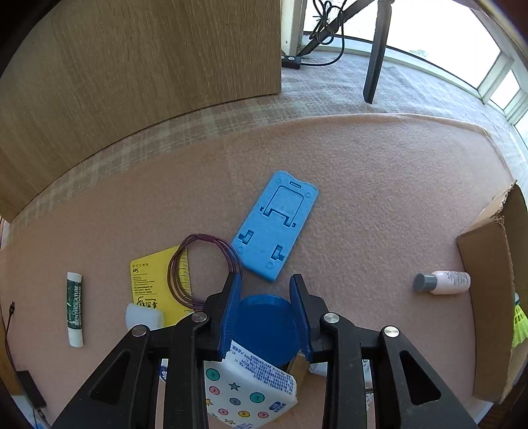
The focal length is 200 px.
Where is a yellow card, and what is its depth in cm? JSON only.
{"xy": [149, 280], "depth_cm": 12.9}
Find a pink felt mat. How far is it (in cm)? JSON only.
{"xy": [379, 185], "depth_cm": 15.6}
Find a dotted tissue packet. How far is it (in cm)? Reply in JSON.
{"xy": [245, 388], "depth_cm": 7.6}
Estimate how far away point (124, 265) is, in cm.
13.3
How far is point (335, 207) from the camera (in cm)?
14.9
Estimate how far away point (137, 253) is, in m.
0.136
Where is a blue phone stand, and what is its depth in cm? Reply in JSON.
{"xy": [276, 224], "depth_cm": 13.8}
